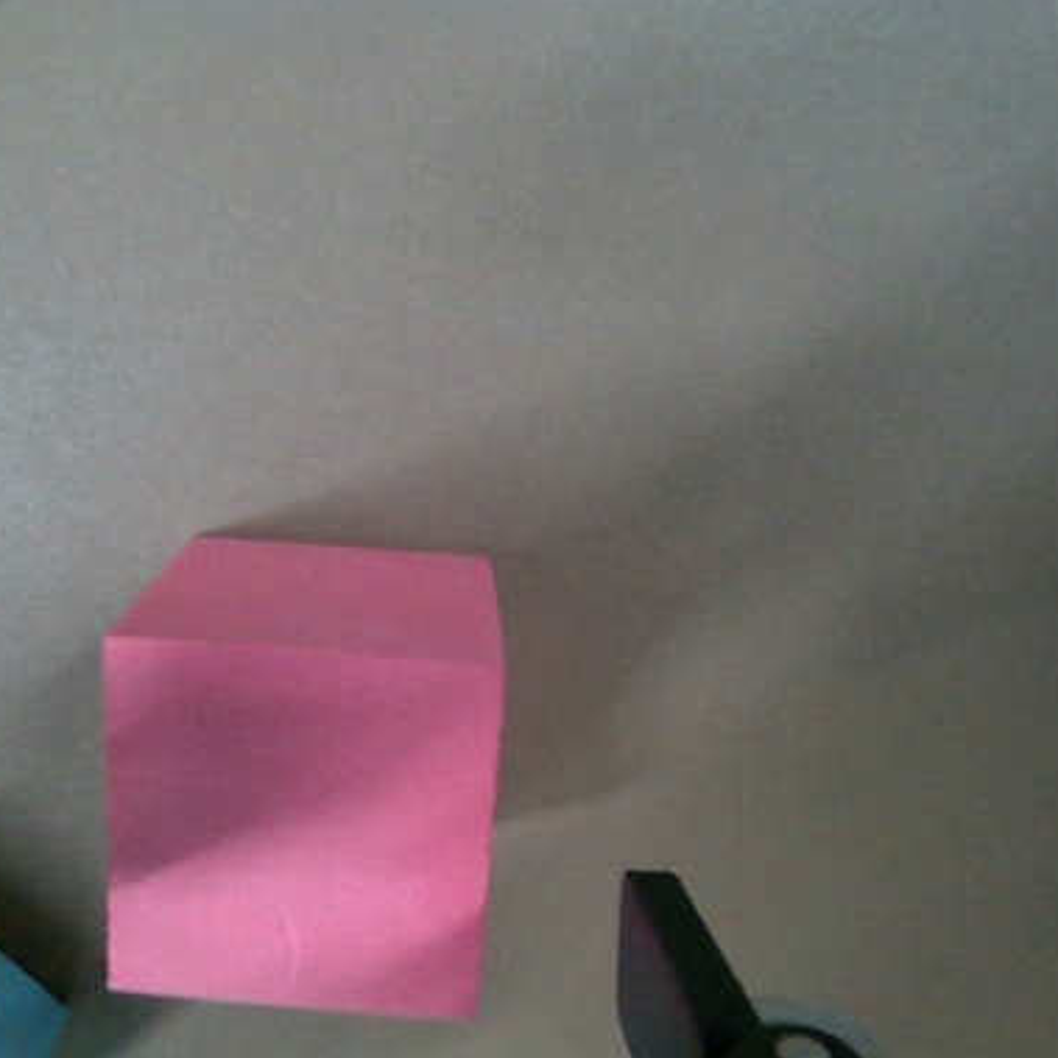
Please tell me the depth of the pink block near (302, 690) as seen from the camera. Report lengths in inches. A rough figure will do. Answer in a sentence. The pink block near (302, 690) is at a depth of 6 inches.
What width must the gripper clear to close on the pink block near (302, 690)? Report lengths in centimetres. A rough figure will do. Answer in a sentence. Edge to edge, the pink block near (302, 690) spans 6 centimetres.
